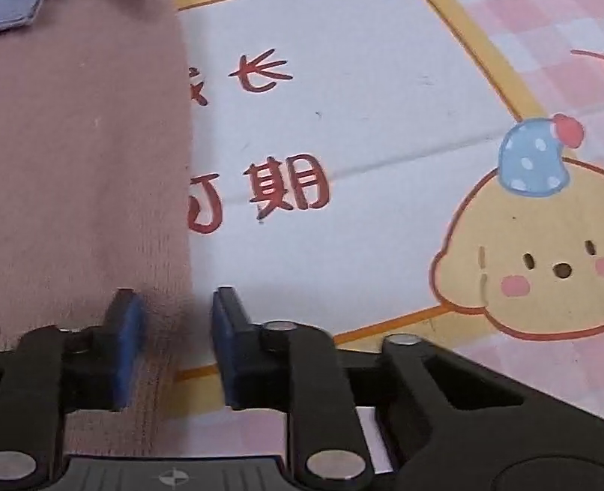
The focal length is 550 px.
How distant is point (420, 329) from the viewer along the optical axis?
0.546 ft

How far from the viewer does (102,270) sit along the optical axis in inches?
6.40

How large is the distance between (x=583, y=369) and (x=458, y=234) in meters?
0.062

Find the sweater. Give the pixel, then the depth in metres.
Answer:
[10,151], 0.209 metres

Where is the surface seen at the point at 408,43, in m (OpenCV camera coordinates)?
(0.050, -0.087, 0.236)

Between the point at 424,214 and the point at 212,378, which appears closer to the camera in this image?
the point at 212,378

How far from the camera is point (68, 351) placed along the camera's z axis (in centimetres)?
8.8

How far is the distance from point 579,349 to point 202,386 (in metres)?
0.116

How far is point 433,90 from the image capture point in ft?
0.721

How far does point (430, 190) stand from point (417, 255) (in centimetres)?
2.7

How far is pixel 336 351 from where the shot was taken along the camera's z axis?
0.094 metres

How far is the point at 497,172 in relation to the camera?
0.195 m

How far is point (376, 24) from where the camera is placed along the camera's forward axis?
0.245m

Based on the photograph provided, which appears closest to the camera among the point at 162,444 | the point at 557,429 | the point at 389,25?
the point at 557,429

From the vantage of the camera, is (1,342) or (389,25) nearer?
(1,342)

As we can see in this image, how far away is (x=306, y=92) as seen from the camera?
0.224 m

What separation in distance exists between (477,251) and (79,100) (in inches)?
6.77

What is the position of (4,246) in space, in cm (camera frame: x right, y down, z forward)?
(-10.6, 0.2, 18.1)
